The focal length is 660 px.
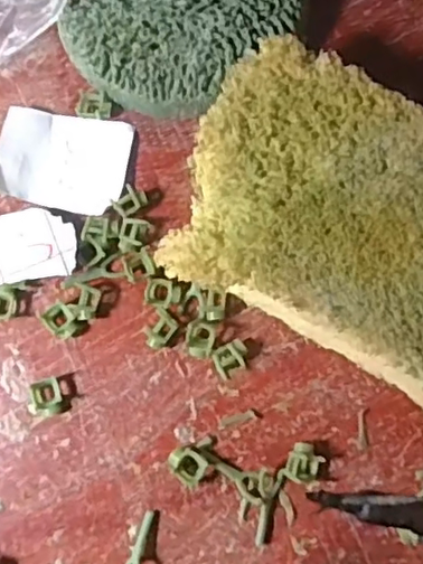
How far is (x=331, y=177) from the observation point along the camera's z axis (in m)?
0.221

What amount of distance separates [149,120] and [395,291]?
0.125 meters

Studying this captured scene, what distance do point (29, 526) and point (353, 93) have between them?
0.634ft

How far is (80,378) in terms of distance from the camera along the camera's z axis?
0.854 ft

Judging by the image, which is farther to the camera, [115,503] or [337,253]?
[115,503]

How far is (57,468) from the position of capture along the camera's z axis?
0.841 feet

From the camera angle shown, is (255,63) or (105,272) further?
(105,272)

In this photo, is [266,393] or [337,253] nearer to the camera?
[337,253]

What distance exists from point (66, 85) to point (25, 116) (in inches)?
0.90

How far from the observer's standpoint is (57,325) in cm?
26.0

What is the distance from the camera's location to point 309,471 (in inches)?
9.75

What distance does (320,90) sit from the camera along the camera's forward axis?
227 millimetres

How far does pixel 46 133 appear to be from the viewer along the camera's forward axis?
270mm

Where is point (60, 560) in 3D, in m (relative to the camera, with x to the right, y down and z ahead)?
(-0.053, 0.097, 0.253)

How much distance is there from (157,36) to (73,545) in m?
0.191

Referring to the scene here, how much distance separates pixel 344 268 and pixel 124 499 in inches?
4.63

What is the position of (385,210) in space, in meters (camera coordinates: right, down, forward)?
(0.059, -0.024, 0.218)

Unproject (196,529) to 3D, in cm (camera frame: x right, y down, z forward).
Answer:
(-0.5, 8.8, 25.2)

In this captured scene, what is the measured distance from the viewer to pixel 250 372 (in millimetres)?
257

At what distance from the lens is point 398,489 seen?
249 mm

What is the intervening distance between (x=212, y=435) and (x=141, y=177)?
4.10 inches
